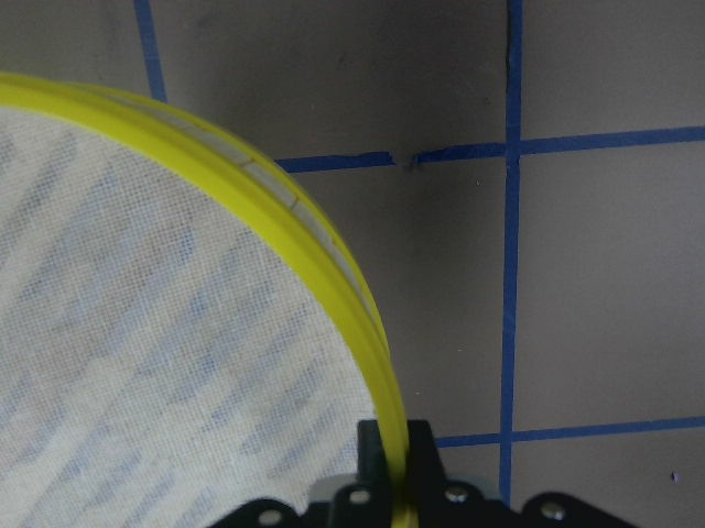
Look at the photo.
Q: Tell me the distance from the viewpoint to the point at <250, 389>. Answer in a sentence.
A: It's 6.7 inches away.
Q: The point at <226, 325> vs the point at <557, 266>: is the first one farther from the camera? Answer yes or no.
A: No
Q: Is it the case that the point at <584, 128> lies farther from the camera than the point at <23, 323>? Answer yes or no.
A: Yes
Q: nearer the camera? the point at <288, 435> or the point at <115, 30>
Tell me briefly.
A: Should be the point at <288, 435>.
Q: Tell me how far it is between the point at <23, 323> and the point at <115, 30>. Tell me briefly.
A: Just about 9.5 inches.
